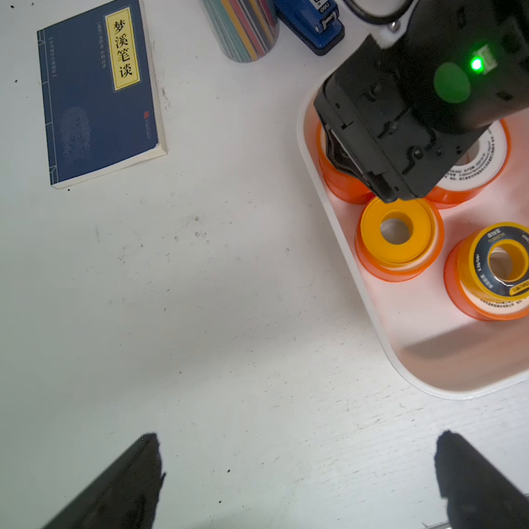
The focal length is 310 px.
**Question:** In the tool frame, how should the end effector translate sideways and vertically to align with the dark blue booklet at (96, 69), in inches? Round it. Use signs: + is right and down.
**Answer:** (-9, -5)

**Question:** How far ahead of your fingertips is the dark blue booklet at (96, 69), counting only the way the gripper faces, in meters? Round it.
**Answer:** 0.34

